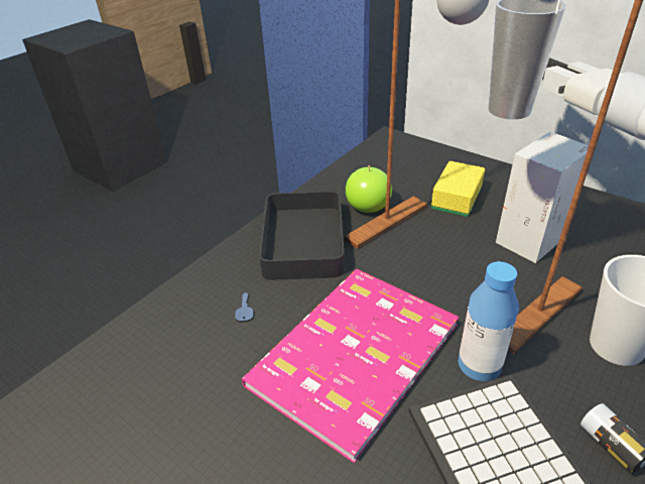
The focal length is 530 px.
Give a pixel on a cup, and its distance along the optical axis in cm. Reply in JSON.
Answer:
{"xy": [621, 313], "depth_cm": 57.9}

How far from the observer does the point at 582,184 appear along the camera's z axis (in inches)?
22.09

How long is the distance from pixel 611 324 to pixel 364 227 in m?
0.373

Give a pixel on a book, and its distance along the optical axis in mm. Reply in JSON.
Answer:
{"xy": [351, 361], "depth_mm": 629}

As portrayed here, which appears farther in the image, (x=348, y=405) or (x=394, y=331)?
(x=394, y=331)

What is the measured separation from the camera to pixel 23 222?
8.168 feet

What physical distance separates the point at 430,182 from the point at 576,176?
0.907ft

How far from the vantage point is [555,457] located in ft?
1.734

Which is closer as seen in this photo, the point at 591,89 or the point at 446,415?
the point at 446,415

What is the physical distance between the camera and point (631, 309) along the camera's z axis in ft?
1.856

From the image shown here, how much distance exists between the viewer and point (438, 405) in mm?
576

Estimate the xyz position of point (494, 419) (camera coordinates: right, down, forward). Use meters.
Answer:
(0.184, 0.190, 0.563)

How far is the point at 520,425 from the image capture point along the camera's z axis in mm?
554

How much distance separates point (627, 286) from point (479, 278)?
0.608 ft

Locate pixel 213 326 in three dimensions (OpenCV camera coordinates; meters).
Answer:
(-0.146, 0.112, 0.702)

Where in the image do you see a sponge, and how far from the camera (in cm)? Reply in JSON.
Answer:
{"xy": [458, 189], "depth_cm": 86.0}

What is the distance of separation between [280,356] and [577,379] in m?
0.351

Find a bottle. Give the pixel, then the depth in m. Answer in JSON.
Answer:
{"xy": [489, 324], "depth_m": 0.559}

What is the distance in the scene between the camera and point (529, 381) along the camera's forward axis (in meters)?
0.615

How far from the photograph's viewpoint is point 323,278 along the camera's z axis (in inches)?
30.13
